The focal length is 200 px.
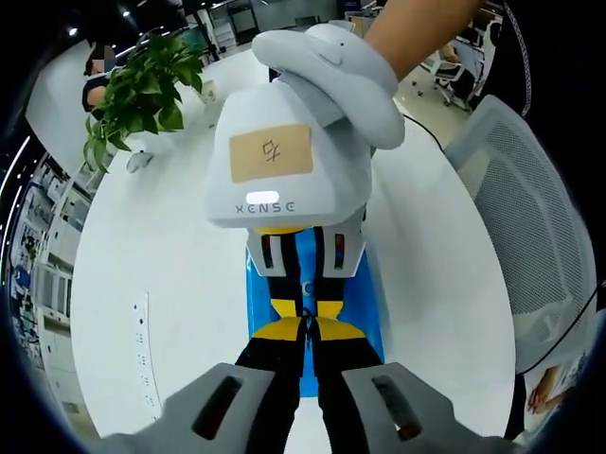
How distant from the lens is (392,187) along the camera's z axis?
0.275 meters

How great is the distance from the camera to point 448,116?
137.8 cm

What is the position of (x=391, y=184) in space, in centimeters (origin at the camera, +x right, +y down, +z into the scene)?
(12.8, -6.4, 27.8)

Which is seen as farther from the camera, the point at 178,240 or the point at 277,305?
the point at 178,240

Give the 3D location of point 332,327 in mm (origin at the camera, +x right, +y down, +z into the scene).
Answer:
(14, 53, 96)

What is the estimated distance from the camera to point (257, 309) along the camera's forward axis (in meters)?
0.185

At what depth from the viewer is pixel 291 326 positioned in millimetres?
99

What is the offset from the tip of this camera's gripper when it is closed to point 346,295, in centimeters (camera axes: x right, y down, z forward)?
(3.9, 1.5, 8.9)

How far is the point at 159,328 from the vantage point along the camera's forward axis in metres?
0.223

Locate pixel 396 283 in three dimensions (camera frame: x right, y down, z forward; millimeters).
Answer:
(107, 67, 216)

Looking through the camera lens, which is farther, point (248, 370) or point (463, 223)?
point (463, 223)

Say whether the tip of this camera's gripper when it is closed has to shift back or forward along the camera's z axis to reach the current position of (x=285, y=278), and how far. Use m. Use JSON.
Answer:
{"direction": "forward", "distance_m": 0.035}

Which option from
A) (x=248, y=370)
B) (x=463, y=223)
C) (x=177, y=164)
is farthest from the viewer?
(x=177, y=164)

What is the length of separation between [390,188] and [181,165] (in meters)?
0.442

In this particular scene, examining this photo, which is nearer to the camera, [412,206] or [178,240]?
[412,206]

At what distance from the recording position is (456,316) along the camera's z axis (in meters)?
0.179

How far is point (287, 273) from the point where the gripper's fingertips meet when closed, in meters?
0.045

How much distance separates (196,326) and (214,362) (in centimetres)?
5.7

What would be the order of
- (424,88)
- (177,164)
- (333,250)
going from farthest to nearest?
1. (424,88)
2. (177,164)
3. (333,250)

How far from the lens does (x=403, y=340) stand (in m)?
0.182

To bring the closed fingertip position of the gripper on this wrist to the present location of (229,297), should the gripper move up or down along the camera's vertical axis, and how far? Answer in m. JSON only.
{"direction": "down", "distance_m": 0.034}

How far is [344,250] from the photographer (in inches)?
5.41

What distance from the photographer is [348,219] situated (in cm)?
12.9

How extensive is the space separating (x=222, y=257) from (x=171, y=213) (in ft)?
0.549

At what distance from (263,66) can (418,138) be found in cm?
73.0

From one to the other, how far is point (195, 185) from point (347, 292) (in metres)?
0.333

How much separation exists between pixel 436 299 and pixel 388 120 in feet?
0.768
